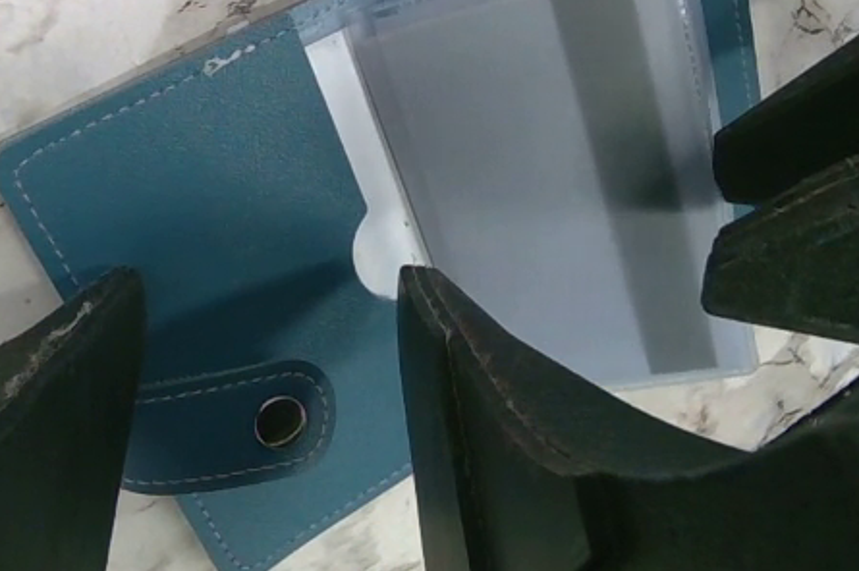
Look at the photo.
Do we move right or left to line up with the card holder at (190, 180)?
left

